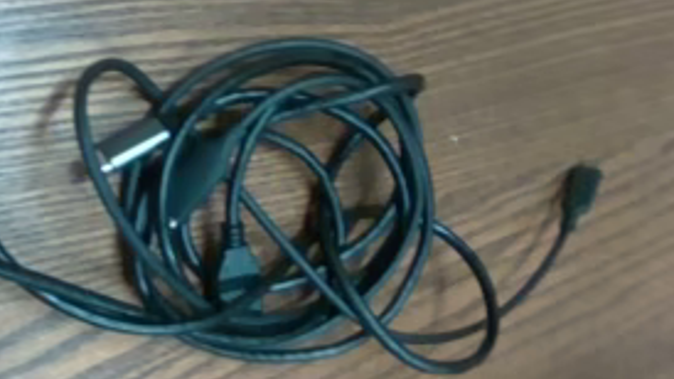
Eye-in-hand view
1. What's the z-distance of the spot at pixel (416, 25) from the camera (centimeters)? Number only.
33.0
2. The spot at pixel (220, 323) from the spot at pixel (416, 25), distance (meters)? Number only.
0.145
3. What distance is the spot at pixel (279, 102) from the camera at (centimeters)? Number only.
27.3
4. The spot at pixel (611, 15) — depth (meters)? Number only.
0.400
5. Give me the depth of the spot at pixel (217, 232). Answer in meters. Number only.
0.276
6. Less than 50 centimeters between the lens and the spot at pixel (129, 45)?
Yep.
